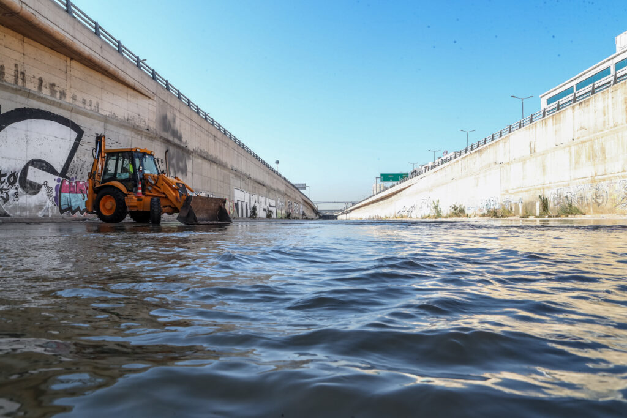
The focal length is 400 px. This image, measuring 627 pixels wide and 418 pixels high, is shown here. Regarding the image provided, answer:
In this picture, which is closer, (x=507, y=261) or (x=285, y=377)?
(x=285, y=377)

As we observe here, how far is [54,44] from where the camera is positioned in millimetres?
16562

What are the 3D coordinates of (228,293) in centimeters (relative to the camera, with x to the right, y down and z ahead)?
(-66, 65, 304)

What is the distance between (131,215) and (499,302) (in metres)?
15.8

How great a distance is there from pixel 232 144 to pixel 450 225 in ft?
91.4

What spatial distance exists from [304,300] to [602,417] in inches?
75.9

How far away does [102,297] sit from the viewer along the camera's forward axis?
2723 mm

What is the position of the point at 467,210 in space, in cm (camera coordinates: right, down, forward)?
(1469, 12, 3778)

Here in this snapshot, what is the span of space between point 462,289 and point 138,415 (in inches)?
111

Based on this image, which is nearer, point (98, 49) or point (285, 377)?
point (285, 377)

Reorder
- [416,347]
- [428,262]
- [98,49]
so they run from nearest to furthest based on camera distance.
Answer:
1. [416,347]
2. [428,262]
3. [98,49]

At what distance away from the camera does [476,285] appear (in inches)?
138

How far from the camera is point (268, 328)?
6.91 ft

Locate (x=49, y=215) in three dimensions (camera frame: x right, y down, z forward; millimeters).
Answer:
(-10987, 255, 16469)

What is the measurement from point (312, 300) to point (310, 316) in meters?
0.44

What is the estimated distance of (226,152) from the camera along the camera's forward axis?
39.5 metres

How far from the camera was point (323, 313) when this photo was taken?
2.50m

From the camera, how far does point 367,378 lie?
1.45 m

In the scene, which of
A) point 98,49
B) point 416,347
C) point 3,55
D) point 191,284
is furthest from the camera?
point 98,49

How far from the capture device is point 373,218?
7150 centimetres

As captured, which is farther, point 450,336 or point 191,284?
point 191,284

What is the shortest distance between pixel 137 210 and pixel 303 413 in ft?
50.2

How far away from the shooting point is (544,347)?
1853 mm
